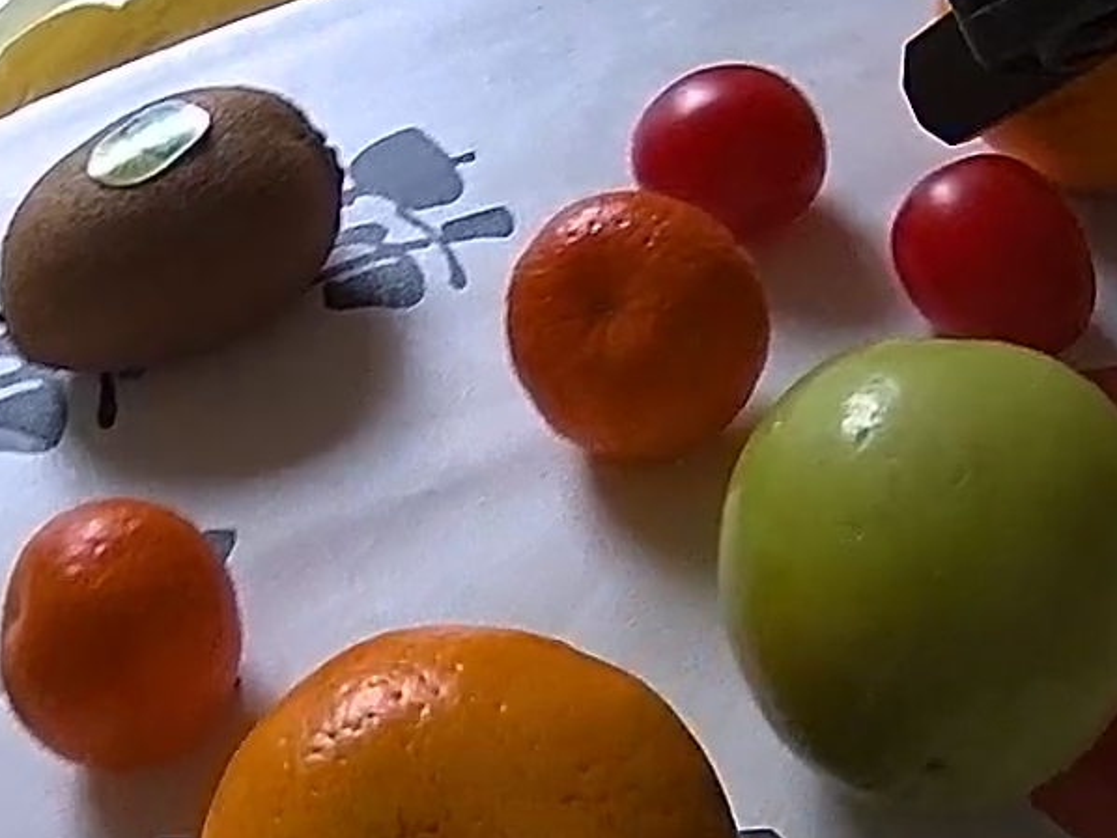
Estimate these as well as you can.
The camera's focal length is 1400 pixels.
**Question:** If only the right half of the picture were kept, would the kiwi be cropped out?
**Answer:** yes

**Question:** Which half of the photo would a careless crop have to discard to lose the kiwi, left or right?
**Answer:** left

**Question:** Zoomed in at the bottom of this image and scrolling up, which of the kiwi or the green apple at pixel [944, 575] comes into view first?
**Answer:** the green apple

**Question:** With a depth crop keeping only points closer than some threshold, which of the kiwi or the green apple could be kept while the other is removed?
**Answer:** the green apple

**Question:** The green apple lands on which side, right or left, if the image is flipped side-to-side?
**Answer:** left

